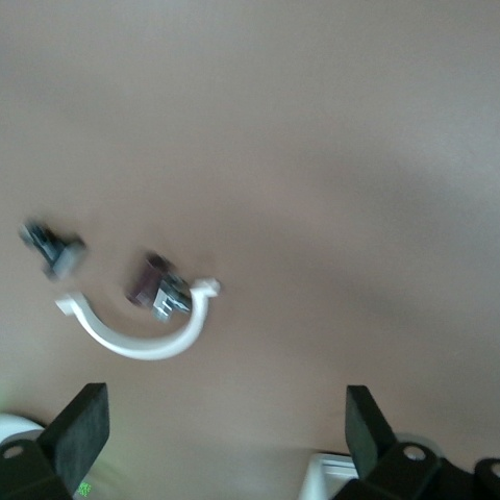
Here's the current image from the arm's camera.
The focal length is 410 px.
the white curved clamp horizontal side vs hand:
left
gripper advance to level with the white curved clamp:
34 cm
